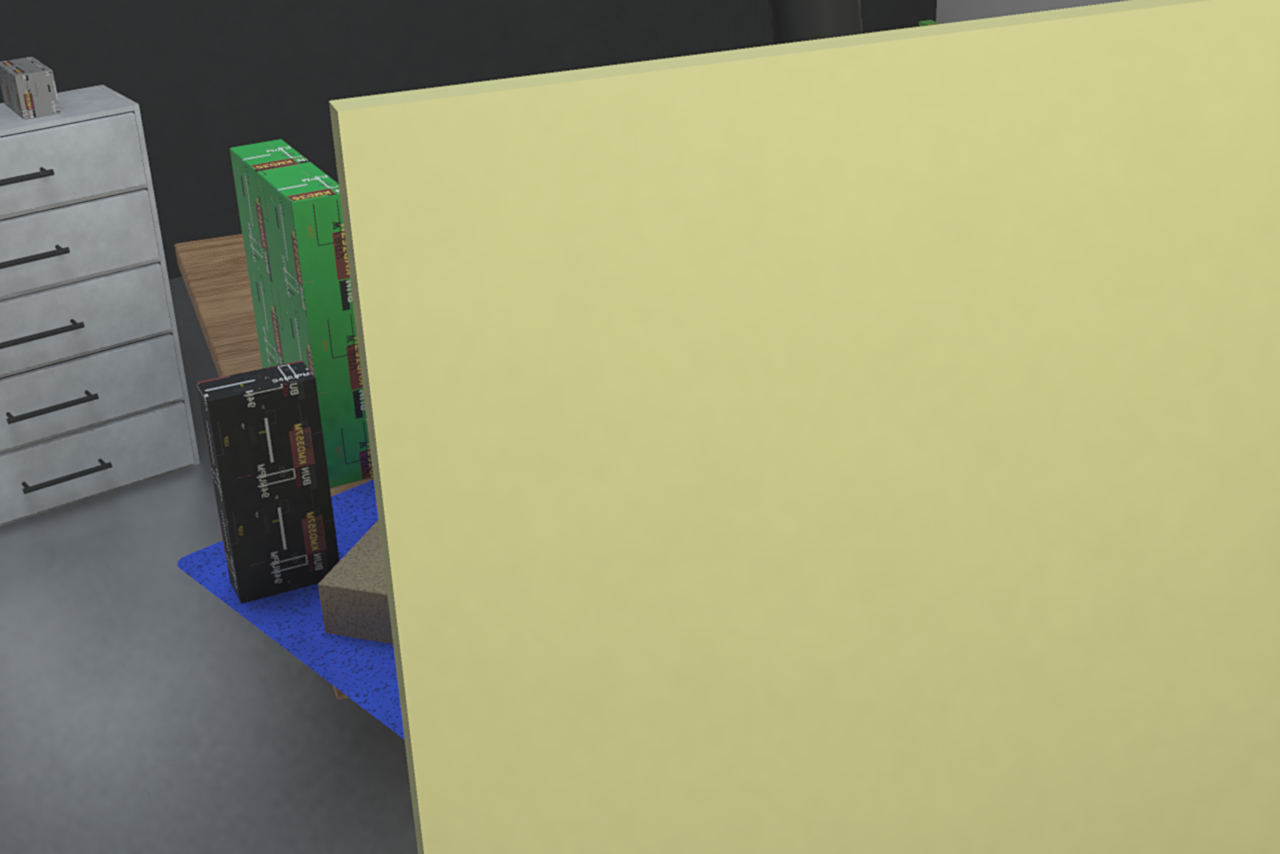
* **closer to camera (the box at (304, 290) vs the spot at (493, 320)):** the spot at (493, 320)
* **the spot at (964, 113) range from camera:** 846 millimeters
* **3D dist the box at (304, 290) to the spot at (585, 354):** 706 millimeters
